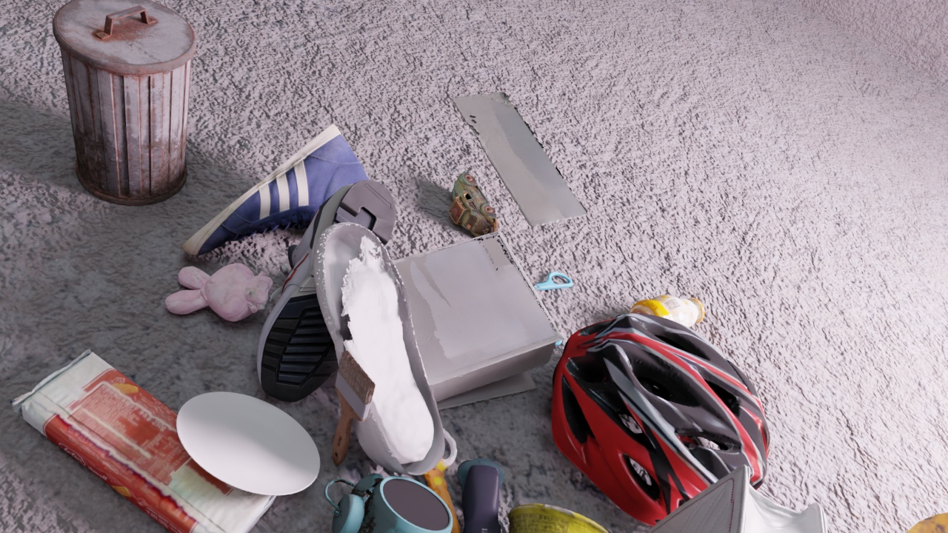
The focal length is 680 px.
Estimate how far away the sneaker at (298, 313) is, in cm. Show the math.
Edge pixels: (366, 180), (275, 398)
Actual span parallel to the image plane ≈ 25.5 cm
Span in the image = √((366 - 275)² + (398 - 180)²) = 236 px
Distance from the camera = focal length · actual span / span in the image = 680 · 25.5 / 236 = 73.5 cm
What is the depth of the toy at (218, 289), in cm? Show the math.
Edge pixels: (169, 295), (264, 307)
Actual span parallel to the image plane ≈ 10.2 cm
Span in the image = √((264 - 169)² + (307 - 295)²) = 96 px
Distance from the camera = focal length · actual span / span in the image = 680 · 10.2 / 96 = 72.2 cm
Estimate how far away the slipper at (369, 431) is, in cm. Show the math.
Edge pixels: (337, 223), (418, 474)
Actual span parallel to the image plane ≈ 25.3 cm
Span in the image = √((418 - 337)² + (474 - 223)²) = 264 px
Distance from the camera = focal length · actual span / span in the image = 680 · 25.3 / 264 = 65.2 cm
